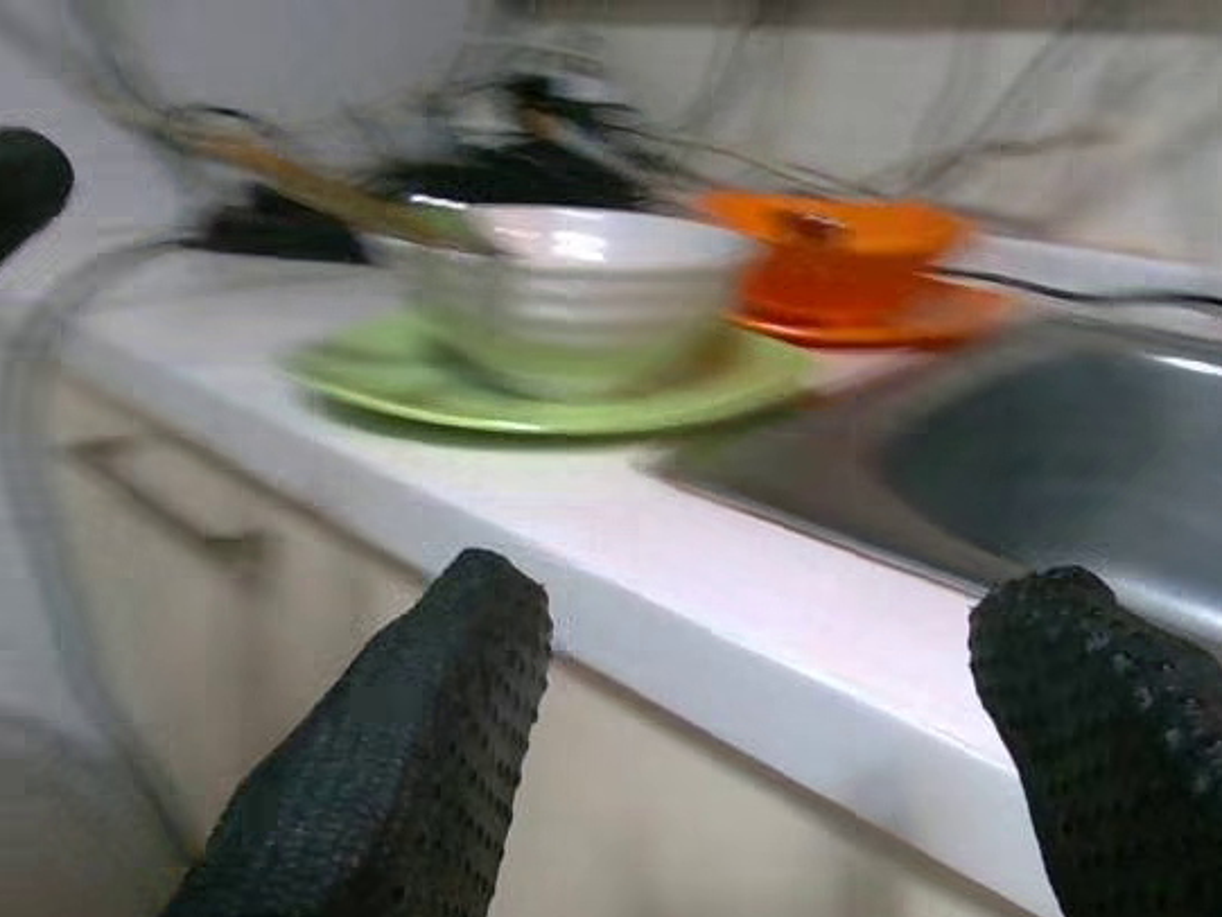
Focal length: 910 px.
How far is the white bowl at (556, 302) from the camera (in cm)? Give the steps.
Actual size: about 12.3 cm
Endpoints: (413, 293), (722, 314)
Apparent size = sqrt((722 - 413)^2 + (314 - 293)^2) = 310 px
Depth = focal length * actual size / apparent size = 910 * 12.3 / 310 = 36.1 cm
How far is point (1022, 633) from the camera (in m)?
0.093
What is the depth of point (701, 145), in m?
0.848
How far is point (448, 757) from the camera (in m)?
0.069
